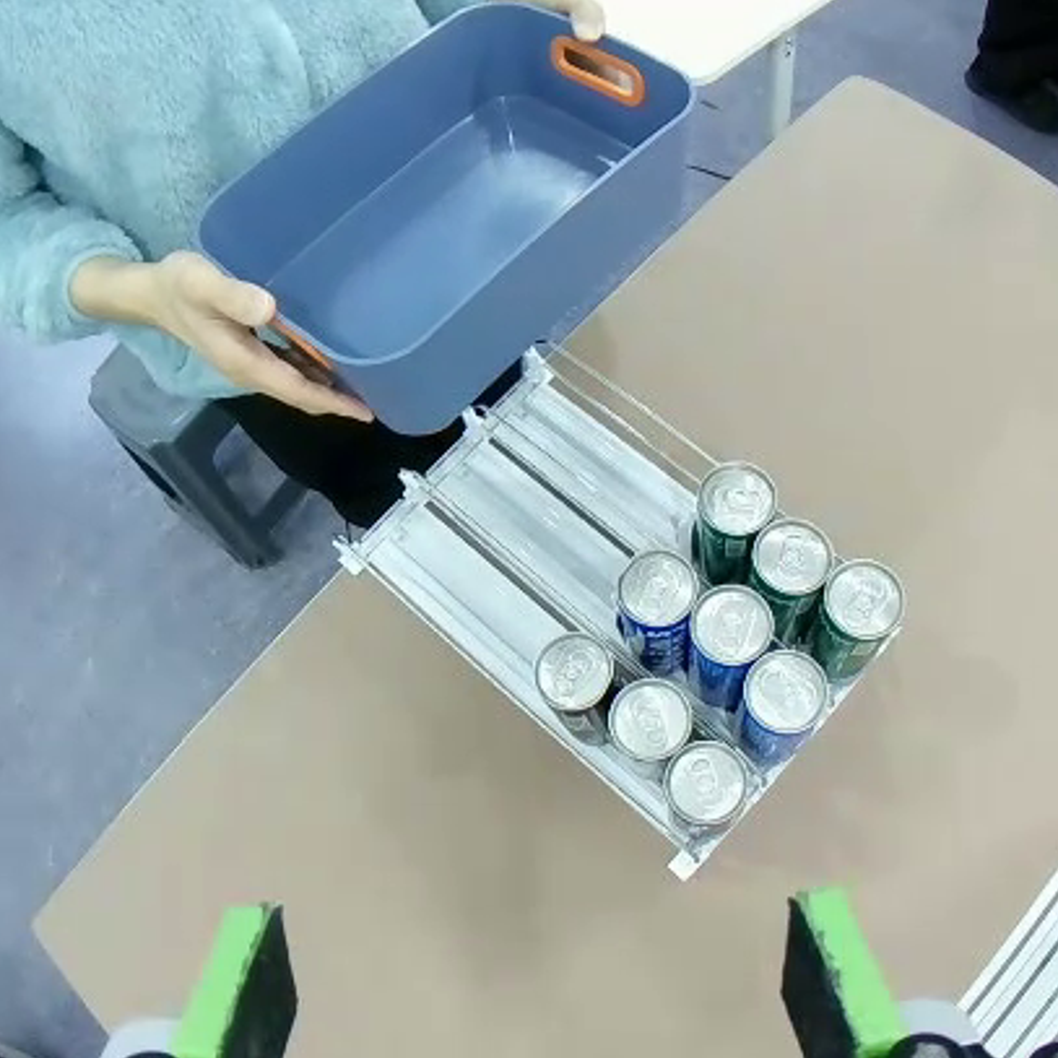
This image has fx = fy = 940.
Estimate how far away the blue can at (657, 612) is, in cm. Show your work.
Actual span ≈ 4.3 cm
Edge pixels: (621, 607), (690, 618)
Span in pixels = √((690 − 621)² + (618 − 607)²) = 70 px
Distance from the camera = focal length × actual span / span in pixels = 940 × 4.3 / 70 = 57.7 cm
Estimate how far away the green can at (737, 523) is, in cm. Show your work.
Actual span ≈ 4.3 cm
Edge pixels: (698, 521), (766, 526)
Span in pixels = √((766 − 698)² + (526 − 521)²) = 68 px
Distance from the camera = focal length × actual span / span in pixels = 940 × 4.3 / 68 = 59.4 cm
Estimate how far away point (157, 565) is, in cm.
178.6
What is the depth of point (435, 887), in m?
0.687
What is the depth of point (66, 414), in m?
1.937
